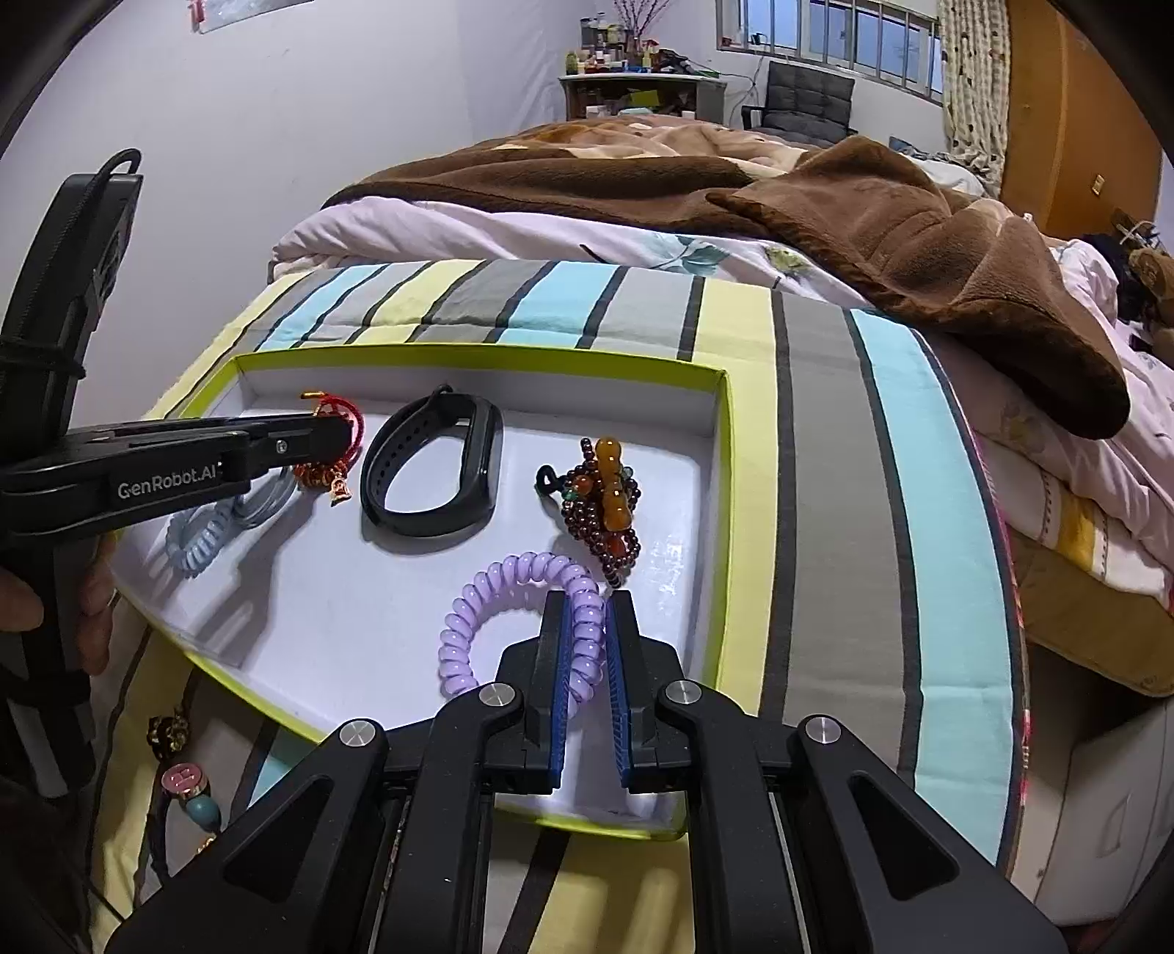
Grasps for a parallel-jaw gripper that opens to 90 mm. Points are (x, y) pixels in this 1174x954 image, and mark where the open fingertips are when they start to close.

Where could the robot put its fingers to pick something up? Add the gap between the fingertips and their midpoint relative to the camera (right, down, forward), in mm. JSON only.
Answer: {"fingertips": [[539, 590], [650, 448]], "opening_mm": 69, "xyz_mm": [6, 6, 152]}

